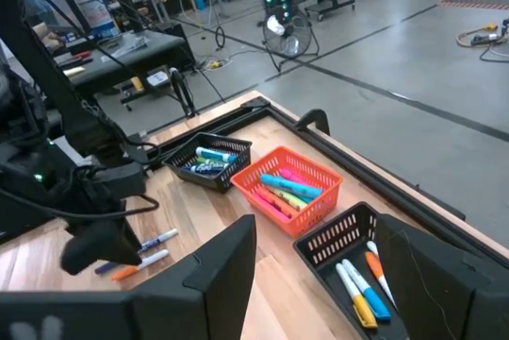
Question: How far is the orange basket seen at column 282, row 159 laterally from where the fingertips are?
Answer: I'd say 1.9 centimeters left.

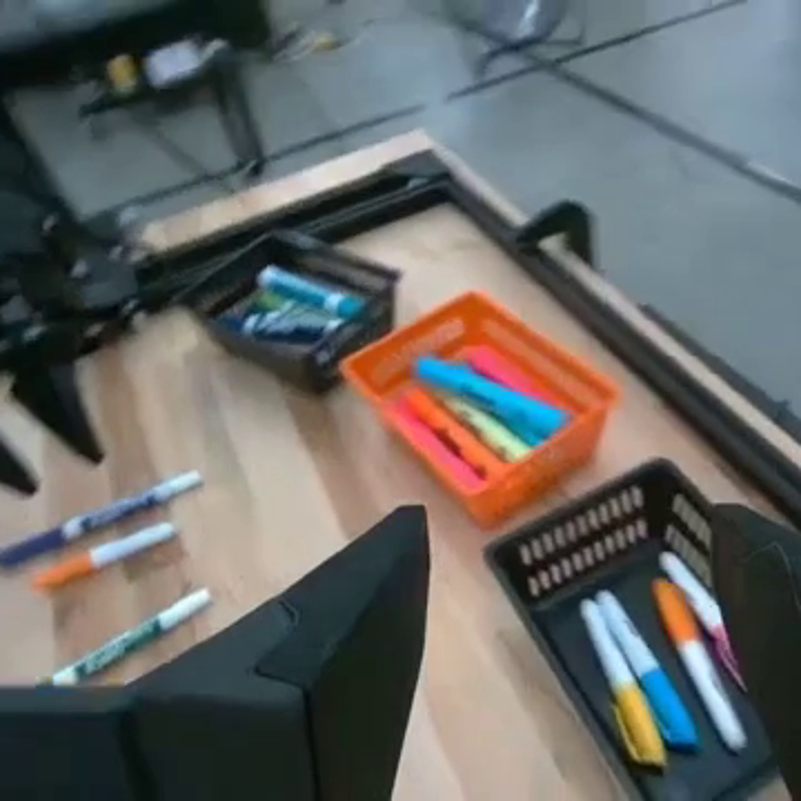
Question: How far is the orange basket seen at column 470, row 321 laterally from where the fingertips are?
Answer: I'd say 3.3 centimeters left.

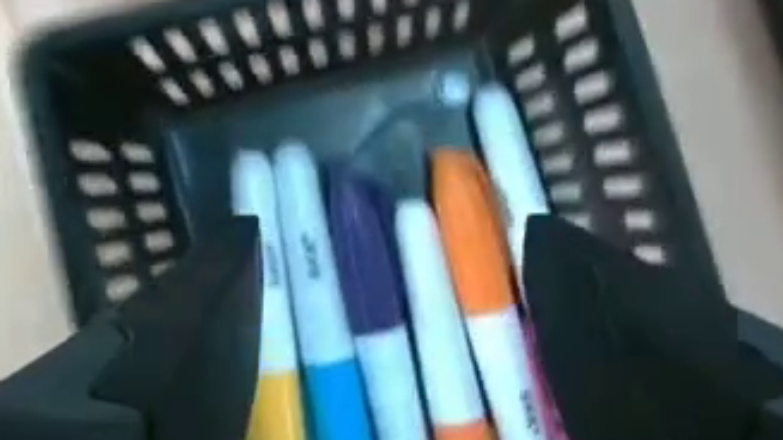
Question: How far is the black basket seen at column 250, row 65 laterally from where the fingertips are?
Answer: I'd say 2.6 centimeters left.

